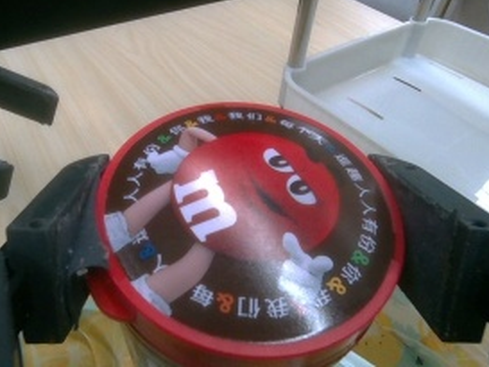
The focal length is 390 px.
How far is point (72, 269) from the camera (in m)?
0.071
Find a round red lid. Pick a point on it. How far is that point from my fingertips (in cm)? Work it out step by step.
Where the fingertips would meet: pixel (232, 175), depth: about 11.2 cm
Round red lid: pixel (244, 224), depth: about 7.8 cm
Ahead = object depth - fingertip depth = 7.8 - 11.2 = -3.4 cm
Right of the fingertips: about 0.0 cm
Down from the fingertips: about 0.8 cm
Straight-line distance = sqrt(ahead^2 + right^2 + down^2) = sqrt((-3.4)^2 + 0.0^2 + 0.8^2) = 3.5 cm
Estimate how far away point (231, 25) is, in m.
0.508
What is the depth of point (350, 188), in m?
0.086
